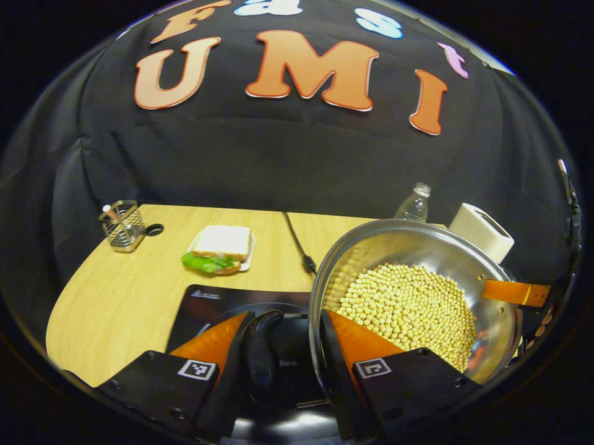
If I'm looking through this camera, how far away is the spot at 200,341? Measure in mm. 82 mm.
I'd like to know which is nearer the camera: the spot at 238,372 or the round stainless-steel pot at pixel 413,290. The spot at 238,372.
Give me the depth of the black curved side handle at pixel 261,358. Measure in mm. 84 mm.
